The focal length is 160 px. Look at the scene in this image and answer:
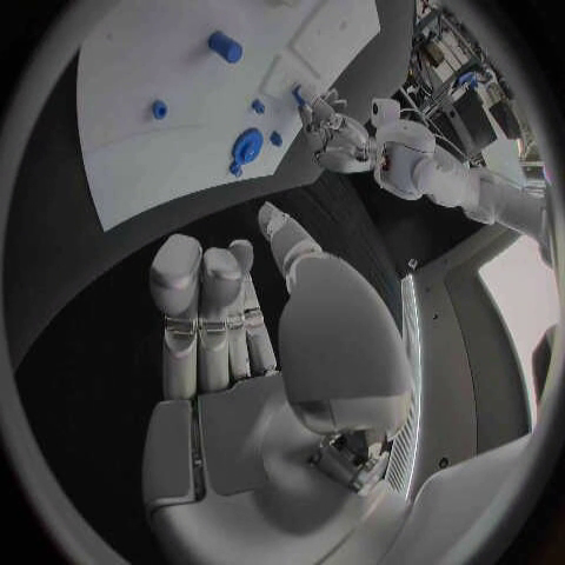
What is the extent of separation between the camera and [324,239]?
1236mm

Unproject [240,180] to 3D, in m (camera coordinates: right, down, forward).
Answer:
(-0.086, -0.187, 0.329)

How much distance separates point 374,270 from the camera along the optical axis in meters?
1.646

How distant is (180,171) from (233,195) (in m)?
0.185

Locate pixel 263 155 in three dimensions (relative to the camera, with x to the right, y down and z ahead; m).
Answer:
(-0.033, -0.219, 0.300)

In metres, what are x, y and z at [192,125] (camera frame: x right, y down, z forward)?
(-0.104, -0.153, 0.138)

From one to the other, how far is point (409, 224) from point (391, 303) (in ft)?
3.911

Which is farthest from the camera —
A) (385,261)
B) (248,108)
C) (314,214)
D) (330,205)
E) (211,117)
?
(385,261)

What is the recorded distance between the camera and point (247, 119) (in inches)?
7.54

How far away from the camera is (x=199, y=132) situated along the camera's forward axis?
6.09 inches

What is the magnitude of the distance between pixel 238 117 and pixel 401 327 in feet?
7.308

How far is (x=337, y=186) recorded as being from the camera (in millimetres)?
1859

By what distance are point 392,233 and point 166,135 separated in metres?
2.918

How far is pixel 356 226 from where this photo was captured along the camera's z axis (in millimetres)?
1736

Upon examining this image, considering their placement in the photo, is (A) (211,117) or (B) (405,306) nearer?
(A) (211,117)

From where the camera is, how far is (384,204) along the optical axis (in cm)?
212.6

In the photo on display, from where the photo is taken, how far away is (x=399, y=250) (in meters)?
2.151

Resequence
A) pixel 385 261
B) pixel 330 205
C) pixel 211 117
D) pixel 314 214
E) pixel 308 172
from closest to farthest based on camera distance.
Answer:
pixel 211 117
pixel 308 172
pixel 314 214
pixel 330 205
pixel 385 261

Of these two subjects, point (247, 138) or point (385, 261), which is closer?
point (247, 138)

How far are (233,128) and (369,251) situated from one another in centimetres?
193.5

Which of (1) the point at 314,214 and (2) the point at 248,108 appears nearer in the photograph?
(2) the point at 248,108

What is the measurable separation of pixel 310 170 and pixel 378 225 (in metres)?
2.364

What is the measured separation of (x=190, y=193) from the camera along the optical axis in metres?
0.240
